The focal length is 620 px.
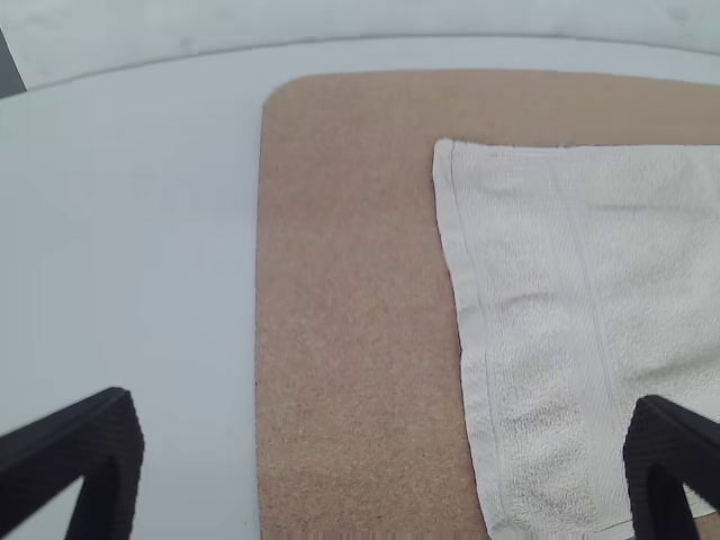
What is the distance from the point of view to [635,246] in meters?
0.371

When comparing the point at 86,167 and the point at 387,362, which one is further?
the point at 86,167

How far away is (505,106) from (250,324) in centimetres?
24.1

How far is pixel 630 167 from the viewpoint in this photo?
0.405 m

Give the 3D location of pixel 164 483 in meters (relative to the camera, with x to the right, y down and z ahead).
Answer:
(-0.117, 0.106, 0.292)

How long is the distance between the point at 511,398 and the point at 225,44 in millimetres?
622

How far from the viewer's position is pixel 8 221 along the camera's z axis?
0.373 meters

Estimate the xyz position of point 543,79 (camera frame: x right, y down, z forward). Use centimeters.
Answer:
(12.2, -15.8, 45.2)

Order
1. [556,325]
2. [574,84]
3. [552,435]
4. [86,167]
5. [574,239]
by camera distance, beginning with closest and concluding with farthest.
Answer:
[552,435], [556,325], [574,239], [86,167], [574,84]

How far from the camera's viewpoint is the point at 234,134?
0.413 metres

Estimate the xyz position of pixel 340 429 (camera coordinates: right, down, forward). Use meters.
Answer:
(-0.024, 0.075, 0.309)

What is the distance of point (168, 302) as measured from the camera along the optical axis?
0.345m

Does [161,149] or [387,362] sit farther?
[161,149]

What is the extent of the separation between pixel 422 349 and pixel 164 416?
14.6 centimetres

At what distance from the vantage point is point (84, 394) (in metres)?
0.314

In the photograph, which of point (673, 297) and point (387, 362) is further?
point (673, 297)

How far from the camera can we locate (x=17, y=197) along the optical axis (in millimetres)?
383

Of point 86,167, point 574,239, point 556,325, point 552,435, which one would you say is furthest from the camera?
point 86,167

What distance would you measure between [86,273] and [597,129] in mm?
372

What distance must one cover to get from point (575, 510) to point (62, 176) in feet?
1.325

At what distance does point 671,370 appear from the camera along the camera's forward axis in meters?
0.328

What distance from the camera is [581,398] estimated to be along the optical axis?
0.320 m

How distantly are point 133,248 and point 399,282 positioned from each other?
0.556 feet
